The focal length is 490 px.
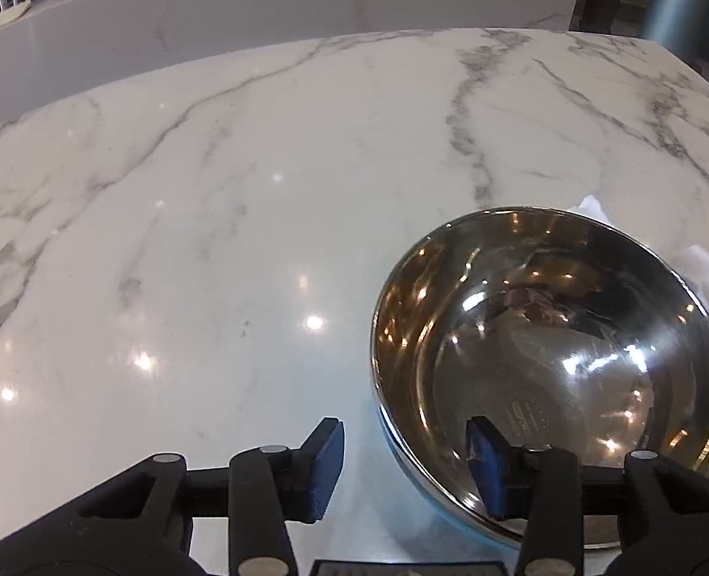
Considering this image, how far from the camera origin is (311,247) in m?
0.268

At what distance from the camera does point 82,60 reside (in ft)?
3.626

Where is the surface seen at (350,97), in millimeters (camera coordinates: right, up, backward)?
(-5, 151, -368)

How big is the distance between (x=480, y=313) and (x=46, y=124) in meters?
0.422

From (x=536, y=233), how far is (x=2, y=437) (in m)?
0.270

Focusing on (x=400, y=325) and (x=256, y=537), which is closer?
(x=256, y=537)

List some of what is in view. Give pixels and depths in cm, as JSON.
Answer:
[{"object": "table", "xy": [202, 205], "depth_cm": 29.1}, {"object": "bin", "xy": [685, 2], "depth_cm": 118.4}, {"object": "steel bowl", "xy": [555, 349], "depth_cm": 17.5}]

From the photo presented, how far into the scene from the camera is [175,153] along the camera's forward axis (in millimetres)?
325

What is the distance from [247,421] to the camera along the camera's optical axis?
20.5cm

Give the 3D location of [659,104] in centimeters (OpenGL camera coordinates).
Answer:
(30.0, 19.2, -39.7)

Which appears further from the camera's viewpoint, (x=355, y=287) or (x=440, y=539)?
(x=355, y=287)

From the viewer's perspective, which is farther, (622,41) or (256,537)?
(622,41)

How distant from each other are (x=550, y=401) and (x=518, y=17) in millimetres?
1568

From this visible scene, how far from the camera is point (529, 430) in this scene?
16.1cm

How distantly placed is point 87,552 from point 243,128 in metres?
0.327

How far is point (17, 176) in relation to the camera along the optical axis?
0.324 meters

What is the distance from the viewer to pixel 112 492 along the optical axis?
78 mm

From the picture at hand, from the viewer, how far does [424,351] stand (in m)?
0.165
